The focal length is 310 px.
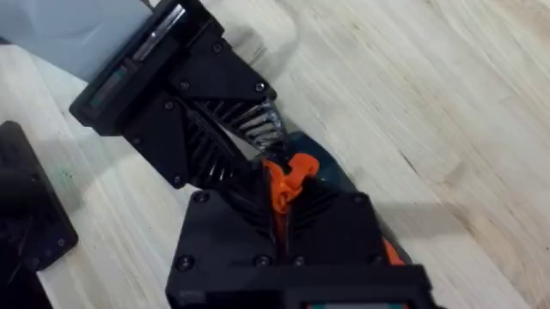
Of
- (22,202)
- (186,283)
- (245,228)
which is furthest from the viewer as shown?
(22,202)

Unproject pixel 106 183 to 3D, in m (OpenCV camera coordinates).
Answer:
(-0.220, 0.043, 0.400)

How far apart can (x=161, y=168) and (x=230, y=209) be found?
0.220 ft

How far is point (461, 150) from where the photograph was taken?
13.70 inches

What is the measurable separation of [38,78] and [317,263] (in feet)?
1.604

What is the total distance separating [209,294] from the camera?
11.4 centimetres

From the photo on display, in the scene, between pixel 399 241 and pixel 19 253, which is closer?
pixel 399 241

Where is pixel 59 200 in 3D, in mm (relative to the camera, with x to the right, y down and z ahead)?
(-284, 66, 407)

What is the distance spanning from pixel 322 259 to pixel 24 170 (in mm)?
442

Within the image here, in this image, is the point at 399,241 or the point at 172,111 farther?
the point at 399,241

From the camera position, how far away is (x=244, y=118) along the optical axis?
0.643 feet

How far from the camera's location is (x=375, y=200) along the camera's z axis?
35.3cm

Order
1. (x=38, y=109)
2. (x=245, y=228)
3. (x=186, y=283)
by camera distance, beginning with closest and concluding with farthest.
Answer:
(x=186, y=283) → (x=245, y=228) → (x=38, y=109)

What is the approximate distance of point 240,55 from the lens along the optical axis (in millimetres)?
400

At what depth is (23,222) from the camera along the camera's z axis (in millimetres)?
394

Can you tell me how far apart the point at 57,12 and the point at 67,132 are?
0.323 metres

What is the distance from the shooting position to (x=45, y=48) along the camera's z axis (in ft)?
0.519

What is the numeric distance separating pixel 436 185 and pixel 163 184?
1.045 ft

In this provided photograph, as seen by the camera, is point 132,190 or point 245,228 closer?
point 245,228

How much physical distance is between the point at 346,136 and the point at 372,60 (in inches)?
3.87

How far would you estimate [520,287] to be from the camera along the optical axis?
1.053ft

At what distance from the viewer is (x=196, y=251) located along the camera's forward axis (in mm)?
131

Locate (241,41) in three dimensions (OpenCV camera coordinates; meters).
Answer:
(-0.048, -0.139, 0.402)
